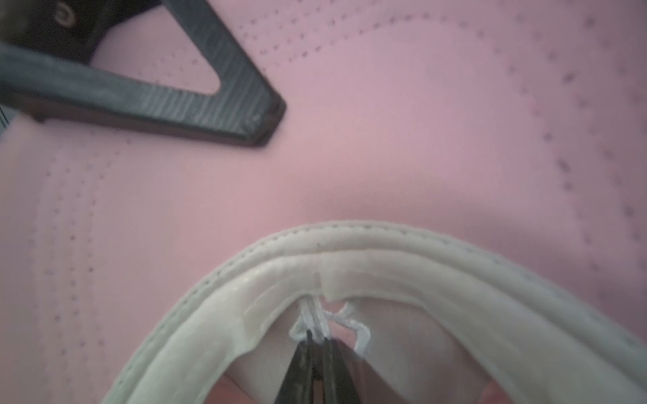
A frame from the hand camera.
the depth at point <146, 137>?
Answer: 64 mm
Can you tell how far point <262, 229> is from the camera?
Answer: 72 mm
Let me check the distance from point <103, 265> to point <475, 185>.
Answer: 109 mm
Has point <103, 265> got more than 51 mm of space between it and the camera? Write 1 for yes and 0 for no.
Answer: 1
